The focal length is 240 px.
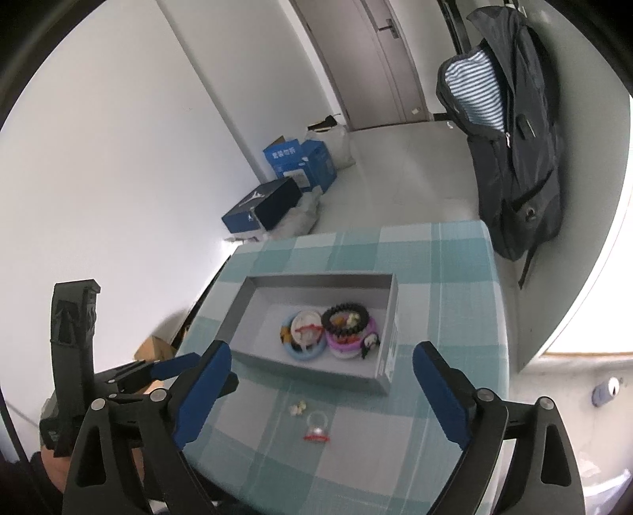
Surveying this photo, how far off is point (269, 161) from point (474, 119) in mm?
1328

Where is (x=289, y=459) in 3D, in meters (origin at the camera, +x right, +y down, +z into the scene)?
(-0.033, 0.179, 0.185)

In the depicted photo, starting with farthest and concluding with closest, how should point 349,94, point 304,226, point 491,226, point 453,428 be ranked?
point 349,94 > point 304,226 > point 491,226 > point 453,428

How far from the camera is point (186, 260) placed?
1.000 meters

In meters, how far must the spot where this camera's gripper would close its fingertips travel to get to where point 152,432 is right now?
0.097

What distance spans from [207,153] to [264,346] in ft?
3.718

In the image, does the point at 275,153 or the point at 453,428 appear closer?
the point at 453,428

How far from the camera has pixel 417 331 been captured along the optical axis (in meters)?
0.229

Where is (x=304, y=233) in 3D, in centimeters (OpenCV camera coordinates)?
(-9.0, -19.5, 113.0)

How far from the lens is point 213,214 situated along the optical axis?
1.104 m

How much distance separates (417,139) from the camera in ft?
5.174

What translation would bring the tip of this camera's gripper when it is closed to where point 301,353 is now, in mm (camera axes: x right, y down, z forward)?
(-24, 48, 123)

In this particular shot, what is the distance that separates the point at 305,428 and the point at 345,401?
4.8 cm

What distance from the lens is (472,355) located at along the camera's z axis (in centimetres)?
18.7

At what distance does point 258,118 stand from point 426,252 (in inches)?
58.37

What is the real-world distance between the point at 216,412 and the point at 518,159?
0.552 m

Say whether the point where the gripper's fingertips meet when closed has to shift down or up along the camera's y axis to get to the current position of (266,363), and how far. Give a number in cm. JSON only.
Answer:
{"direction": "down", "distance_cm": 4.7}

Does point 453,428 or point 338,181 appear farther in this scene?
point 338,181

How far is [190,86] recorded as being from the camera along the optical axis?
2.692ft

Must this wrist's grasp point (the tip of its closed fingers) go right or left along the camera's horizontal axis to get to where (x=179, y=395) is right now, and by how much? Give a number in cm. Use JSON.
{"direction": "left", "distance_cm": 5.0}

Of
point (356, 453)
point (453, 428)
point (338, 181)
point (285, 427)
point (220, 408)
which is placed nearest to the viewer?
point (453, 428)

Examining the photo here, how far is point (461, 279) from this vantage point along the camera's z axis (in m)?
0.244

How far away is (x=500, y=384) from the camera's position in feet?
0.512

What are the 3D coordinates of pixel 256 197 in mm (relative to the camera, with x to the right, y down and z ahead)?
(-327, -379, 1130)

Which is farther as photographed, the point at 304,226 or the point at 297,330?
the point at 304,226

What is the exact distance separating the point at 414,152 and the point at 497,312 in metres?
1.576

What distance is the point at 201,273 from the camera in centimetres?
107.3
